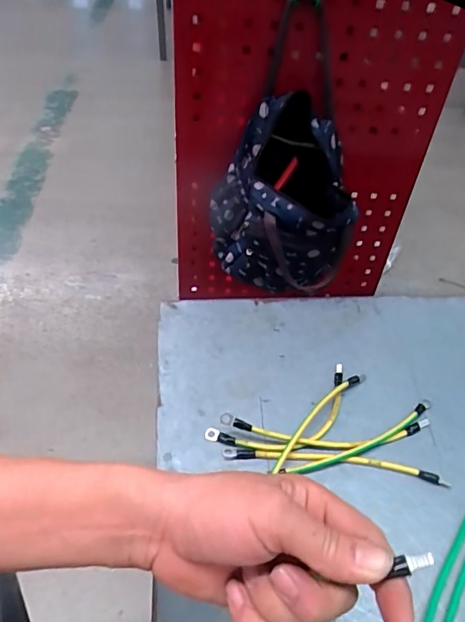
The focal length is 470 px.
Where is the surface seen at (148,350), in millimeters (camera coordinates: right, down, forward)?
(-201, 96, 1111)

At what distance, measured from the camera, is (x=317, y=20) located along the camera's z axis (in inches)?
27.24

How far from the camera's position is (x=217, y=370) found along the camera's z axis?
0.562 metres

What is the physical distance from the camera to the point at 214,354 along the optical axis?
1.909 ft

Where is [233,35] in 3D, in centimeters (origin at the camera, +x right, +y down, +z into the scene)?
(0.1, -43.3, 73.9)

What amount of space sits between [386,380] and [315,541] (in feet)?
1.156

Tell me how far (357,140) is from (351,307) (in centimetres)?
30.4

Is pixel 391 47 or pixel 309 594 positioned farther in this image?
pixel 391 47

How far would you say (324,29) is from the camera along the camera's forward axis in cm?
70.3

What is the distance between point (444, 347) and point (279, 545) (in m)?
0.460

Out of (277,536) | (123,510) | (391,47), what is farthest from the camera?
(391,47)

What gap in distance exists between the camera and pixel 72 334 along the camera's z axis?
1156 millimetres

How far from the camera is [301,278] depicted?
0.772m

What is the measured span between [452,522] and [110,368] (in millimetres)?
809

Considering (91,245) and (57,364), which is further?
(91,245)

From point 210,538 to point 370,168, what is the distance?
0.725 meters

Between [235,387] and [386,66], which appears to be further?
[386,66]

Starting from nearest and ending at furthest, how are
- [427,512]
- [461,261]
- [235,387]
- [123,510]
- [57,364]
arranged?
[123,510] → [427,512] → [235,387] → [57,364] → [461,261]

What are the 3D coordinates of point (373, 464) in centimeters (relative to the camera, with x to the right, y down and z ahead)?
(14.5, 15.8, 47.7)

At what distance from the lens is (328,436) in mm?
494

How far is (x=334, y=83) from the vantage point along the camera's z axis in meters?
0.713

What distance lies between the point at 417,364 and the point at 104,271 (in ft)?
3.282

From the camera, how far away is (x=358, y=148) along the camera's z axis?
0.785 metres
